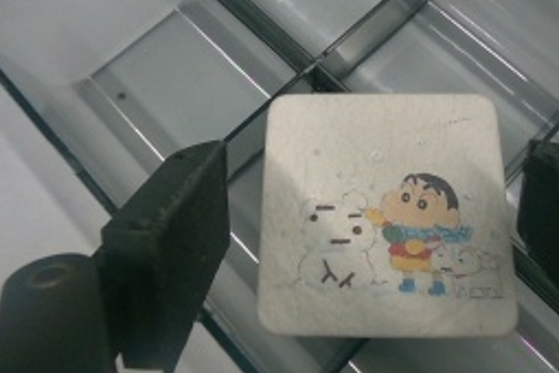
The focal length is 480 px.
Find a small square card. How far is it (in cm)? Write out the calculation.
Location: (386, 264)
Endpoints: (264, 216), (509, 216)
Size in the image = 509 - 264 = 245 px
Physical size ≈ 4.8 cm
Depth = focal length × physical size / size in the image = 480 × 4.8 / 245 = 9.4 cm
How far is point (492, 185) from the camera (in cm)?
9.2
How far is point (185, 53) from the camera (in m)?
0.16
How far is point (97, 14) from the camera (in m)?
0.17
